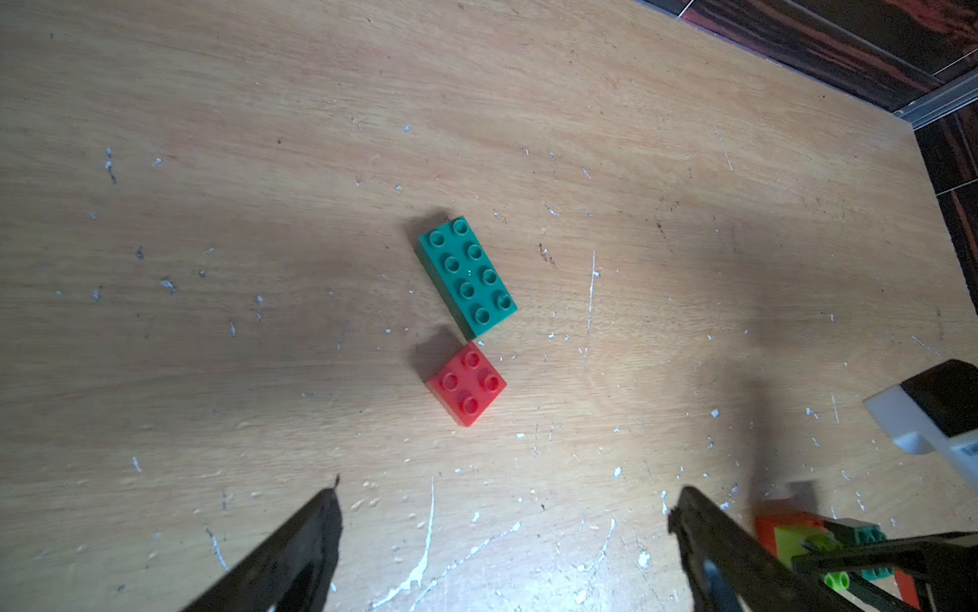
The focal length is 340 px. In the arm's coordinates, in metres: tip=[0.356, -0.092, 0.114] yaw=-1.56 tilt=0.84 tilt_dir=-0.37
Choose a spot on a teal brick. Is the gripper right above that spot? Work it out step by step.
Teal brick: pixel (469, 276)
Spot straight below the gripper: (424, 460)
Gap right in the image ≈ 0.017 m
Gap up in the image ≈ 0.097 m
Image right, in the arm's axes = (cos(yaw), sin(yaw)) = (cos(-1.56), sin(-1.56)) = (0.011, -1.000)
Image up, in the arm's axes = (-sin(yaw), cos(yaw)) = (1.000, 0.011)
Move = gap right × image right + gap up × image up = 0.017 × (0.011, -1.000) + 0.097 × (1.000, 0.011) = (0.097, -0.016) m
Target = tip + move = (0.356, -0.092) + (0.097, -0.016) = (0.453, -0.108) m
Distance to move = √(0.097² + (-0.016)²) = 0.098 m
Lined up (within 0.02 m)? 0.098 ≥ 0.02, so no
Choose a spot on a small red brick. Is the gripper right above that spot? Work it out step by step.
Small red brick: pixel (465, 384)
Spot straight below the gripper: (424, 460)
Gap right in the image ≈ 0.016 m
Gap up in the image ≈ 0.038 m
Image right, in the arm's axes = (cos(yaw), sin(yaw)) = (cos(-1.56), sin(-1.56)) = (0.011, -1.000)
Image up, in the arm's axes = (-sin(yaw), cos(yaw)) = (1.000, 0.011)
Move = gap right × image right + gap up × image up = 0.016 × (0.011, -1.000) + 0.038 × (1.000, 0.011) = (0.038, -0.016) m
Target = tip + move = (0.356, -0.092) + (0.038, -0.016) = (0.394, -0.108) m
Distance to move = √(0.038² + (-0.016)²) = 0.041 m
Lined up (within 0.02 m)? 0.041 ≥ 0.02, so no
